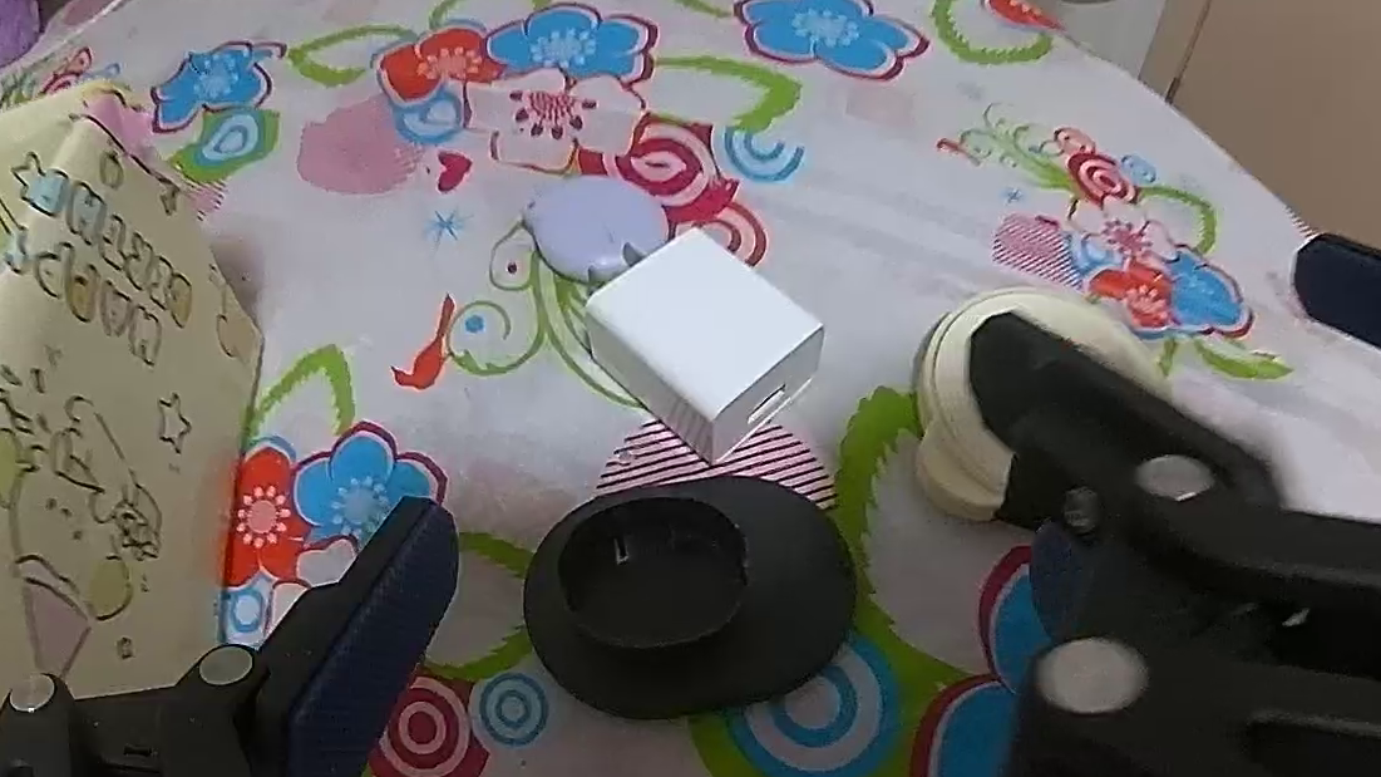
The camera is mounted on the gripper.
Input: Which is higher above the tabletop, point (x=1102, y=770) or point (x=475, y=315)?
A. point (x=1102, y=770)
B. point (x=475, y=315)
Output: A
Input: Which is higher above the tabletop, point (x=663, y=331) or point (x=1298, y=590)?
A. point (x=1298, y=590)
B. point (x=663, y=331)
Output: A
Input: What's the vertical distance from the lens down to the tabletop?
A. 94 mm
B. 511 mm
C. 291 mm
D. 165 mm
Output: D
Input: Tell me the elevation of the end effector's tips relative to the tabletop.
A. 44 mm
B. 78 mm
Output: A
